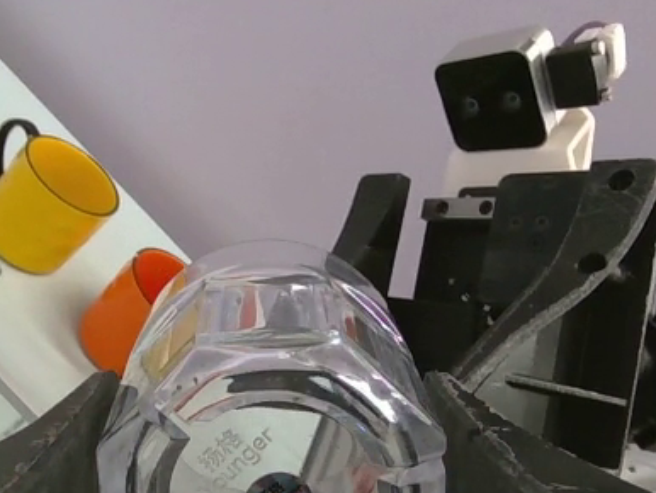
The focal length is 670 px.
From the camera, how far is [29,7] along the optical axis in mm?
773

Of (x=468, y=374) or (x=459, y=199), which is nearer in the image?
(x=468, y=374)

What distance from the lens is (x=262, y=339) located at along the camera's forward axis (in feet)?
0.39

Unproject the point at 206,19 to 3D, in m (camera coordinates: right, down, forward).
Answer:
(-0.135, -0.248, 0.747)

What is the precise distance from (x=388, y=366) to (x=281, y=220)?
68.0 centimetres

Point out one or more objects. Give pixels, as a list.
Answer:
- small clear glass [271, 483]

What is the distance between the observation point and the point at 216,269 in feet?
0.52

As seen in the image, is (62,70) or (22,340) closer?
(22,340)

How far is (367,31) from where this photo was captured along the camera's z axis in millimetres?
726

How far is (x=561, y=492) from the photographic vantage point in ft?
0.26

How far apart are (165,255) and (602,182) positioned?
1.374 feet

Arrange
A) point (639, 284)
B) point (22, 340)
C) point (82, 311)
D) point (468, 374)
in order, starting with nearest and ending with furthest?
point (468, 374)
point (639, 284)
point (22, 340)
point (82, 311)

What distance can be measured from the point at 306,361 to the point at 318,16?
67.0 centimetres

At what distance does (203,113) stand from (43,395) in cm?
40.8

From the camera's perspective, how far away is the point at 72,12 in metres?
0.77

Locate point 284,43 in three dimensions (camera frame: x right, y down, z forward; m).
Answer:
(-0.048, -0.219, 0.742)

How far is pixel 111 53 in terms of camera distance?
0.77 meters

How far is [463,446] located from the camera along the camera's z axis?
109 mm
